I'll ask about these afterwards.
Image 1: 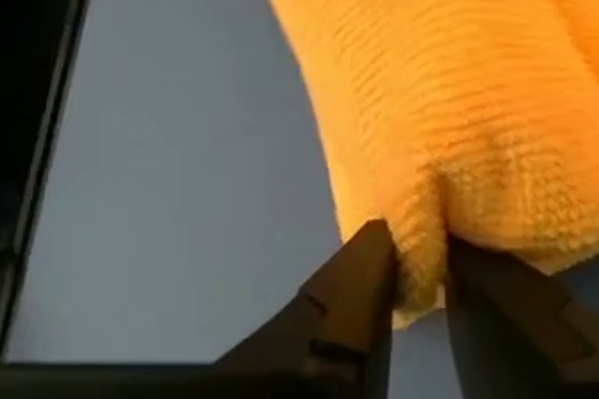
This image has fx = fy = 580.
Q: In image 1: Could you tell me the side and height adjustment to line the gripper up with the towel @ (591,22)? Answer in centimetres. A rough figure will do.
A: right by 3, then up by 4
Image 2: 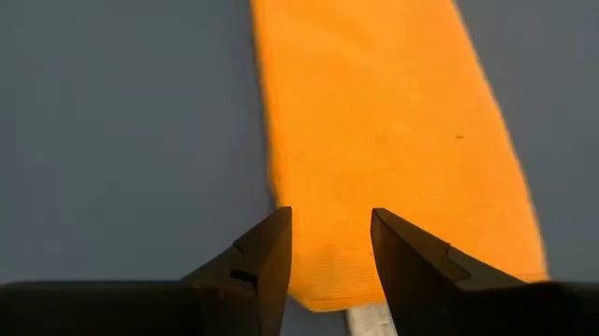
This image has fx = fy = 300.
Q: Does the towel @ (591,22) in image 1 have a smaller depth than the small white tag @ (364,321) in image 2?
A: yes
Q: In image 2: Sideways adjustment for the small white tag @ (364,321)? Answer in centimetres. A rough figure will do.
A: right by 2
